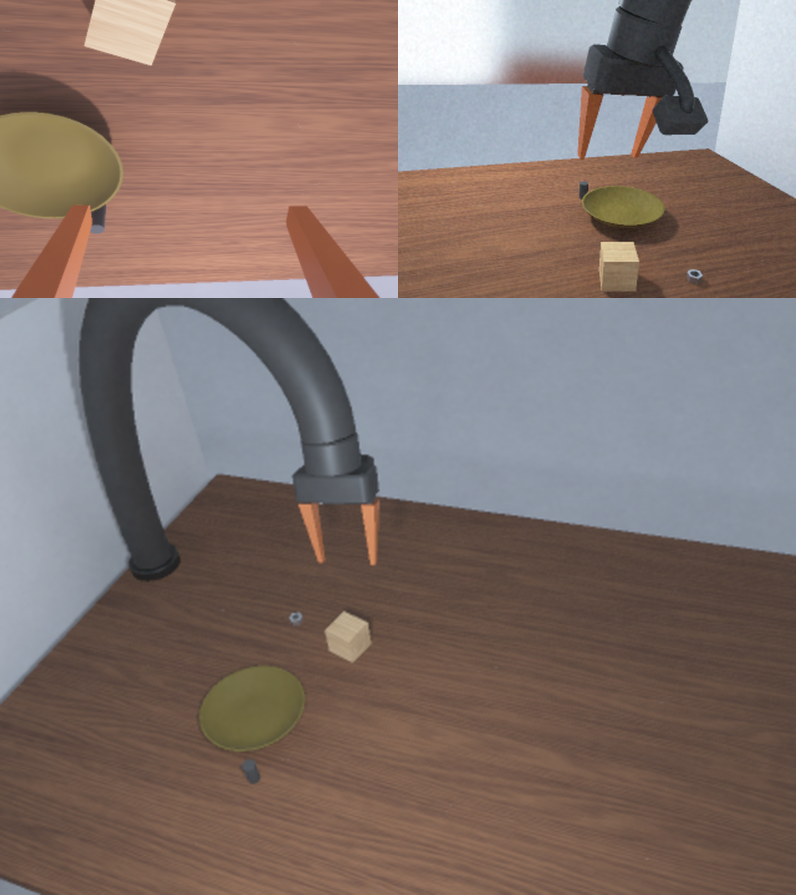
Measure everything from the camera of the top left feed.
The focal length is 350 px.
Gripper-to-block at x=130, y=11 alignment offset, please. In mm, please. left 33 millimeters and up 49 millimeters
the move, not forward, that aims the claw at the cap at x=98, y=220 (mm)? left 90 millimeters and down 192 millimeters
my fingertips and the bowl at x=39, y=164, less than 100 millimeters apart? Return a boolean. false
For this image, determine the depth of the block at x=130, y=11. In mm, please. 217 millimeters
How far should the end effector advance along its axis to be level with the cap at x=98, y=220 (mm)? 203 millimeters
